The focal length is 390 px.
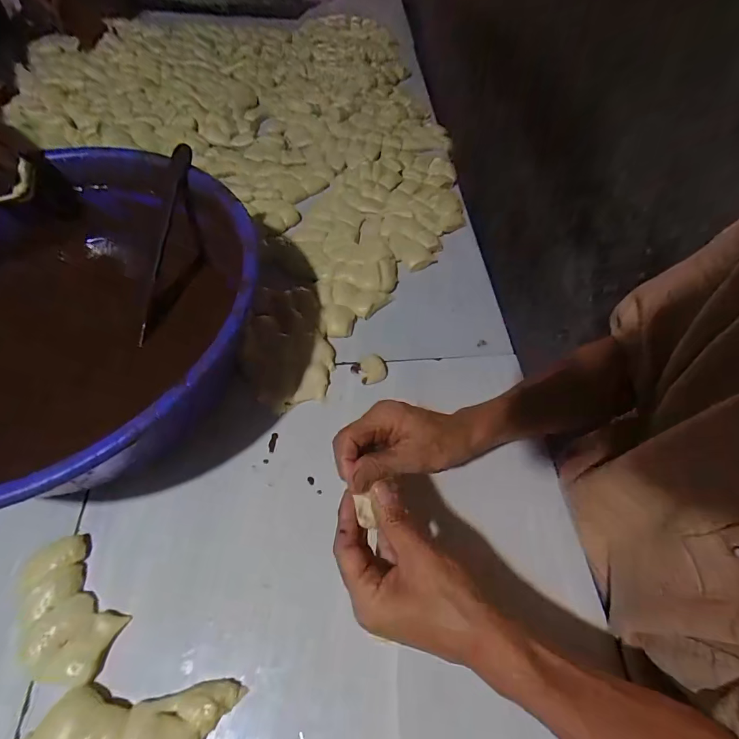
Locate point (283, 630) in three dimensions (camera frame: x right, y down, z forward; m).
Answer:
(-0.080, 0.242, 0.365)

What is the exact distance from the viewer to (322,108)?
81.2 centimetres

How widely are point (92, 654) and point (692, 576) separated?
0.469m

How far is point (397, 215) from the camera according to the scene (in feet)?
2.093

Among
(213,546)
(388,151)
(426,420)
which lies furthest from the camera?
(388,151)

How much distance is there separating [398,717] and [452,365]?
35.7 cm

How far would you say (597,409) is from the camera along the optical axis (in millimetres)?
365

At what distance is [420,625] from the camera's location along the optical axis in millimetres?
250

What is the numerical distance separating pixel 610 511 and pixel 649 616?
3.10 inches

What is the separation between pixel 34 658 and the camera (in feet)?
1.082

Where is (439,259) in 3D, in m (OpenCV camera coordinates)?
(0.106, -0.168, 0.601)

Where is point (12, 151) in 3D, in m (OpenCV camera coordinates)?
(-0.388, -0.237, 0.427)

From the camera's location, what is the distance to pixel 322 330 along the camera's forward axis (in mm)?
508

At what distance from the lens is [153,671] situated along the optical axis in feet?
1.093

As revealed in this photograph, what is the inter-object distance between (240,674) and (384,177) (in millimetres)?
714

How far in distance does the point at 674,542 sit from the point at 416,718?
10.06 inches

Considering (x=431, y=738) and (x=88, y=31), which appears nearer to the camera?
(x=431, y=738)

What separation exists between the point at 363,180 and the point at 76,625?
682mm

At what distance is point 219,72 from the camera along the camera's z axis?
88.1cm

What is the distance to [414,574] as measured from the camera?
262 millimetres

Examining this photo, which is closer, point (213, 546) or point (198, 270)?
point (213, 546)

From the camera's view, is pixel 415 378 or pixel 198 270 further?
pixel 198 270

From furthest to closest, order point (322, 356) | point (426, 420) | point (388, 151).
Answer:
point (388, 151) → point (322, 356) → point (426, 420)
